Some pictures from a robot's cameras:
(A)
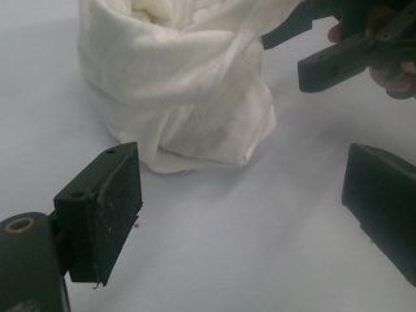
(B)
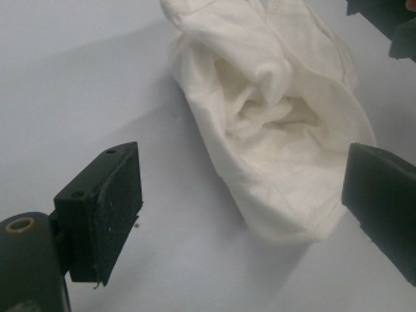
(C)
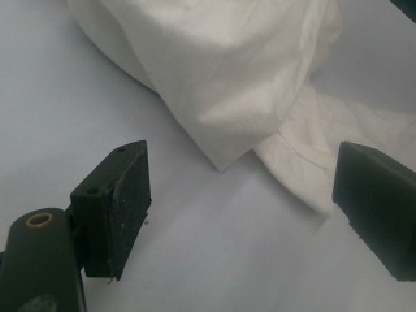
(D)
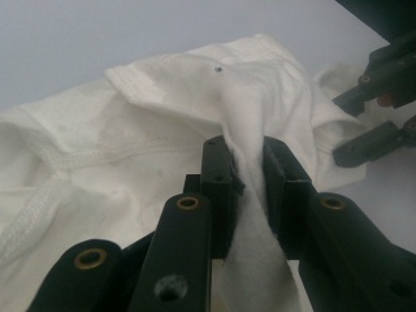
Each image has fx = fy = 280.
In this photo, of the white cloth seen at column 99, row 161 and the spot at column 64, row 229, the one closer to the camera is the spot at column 64, row 229.
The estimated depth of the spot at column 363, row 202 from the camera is 23cm.
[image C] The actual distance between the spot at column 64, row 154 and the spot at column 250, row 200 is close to 10cm.
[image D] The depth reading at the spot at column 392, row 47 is 21cm.
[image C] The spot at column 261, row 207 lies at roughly 16cm from the camera.
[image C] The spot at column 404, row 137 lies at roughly 25cm from the camera.
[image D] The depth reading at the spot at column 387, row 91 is 22cm.
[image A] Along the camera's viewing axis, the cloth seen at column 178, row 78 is 14cm out.
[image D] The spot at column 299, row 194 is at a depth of 8cm.
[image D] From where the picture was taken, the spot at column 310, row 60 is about 28cm away.
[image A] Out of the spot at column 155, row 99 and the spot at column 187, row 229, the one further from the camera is the spot at column 187, row 229.
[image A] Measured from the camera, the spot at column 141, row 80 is 14cm away.
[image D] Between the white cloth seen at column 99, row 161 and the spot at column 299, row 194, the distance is 11cm.
